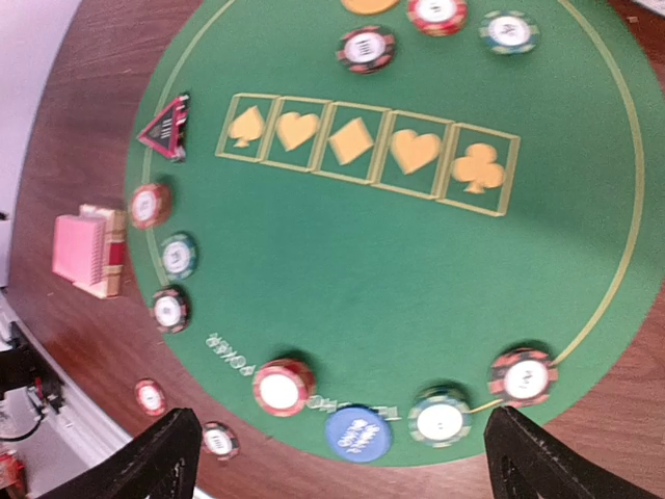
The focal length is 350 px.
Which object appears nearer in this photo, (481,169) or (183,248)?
(481,169)

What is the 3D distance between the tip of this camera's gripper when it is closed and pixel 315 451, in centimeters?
19.2

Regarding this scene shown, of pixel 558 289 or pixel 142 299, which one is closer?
pixel 558 289

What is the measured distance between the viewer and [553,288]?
199 mm

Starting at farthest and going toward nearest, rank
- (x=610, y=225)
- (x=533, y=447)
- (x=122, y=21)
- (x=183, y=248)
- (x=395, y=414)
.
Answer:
(x=122, y=21)
(x=183, y=248)
(x=395, y=414)
(x=610, y=225)
(x=533, y=447)

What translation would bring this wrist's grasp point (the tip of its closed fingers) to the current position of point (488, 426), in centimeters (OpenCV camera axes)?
(4.8, 0.4, 0.6)

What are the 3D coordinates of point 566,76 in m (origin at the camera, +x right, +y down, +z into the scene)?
(0.163, -0.121, 0.194)

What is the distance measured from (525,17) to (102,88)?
0.464 m

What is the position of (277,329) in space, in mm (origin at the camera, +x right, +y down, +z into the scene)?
(-45, 62, 259)

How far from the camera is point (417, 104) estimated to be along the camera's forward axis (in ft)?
0.748

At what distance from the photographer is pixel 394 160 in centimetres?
23.3

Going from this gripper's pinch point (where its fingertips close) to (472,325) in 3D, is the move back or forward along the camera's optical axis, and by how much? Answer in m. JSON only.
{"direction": "forward", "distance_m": 0.124}

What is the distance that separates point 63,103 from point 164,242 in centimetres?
33.5

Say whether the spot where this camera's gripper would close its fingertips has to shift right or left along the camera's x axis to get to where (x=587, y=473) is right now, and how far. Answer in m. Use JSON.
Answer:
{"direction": "right", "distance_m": 0.052}

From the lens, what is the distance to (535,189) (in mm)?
204

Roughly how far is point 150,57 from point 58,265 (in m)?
0.257

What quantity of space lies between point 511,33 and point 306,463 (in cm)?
36.5

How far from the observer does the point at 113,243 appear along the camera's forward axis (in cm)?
30.9

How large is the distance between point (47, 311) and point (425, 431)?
509 mm

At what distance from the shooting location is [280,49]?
263 millimetres

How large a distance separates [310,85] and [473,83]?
122 millimetres

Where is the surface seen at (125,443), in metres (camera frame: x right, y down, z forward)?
(-0.257, 0.238, 0.327)

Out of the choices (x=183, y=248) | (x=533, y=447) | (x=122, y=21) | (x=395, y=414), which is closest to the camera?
(x=533, y=447)

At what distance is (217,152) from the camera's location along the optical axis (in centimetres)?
27.9

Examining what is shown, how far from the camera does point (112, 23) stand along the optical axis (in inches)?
13.91

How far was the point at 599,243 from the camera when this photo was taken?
0.189m

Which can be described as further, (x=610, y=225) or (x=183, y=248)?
(x=183, y=248)
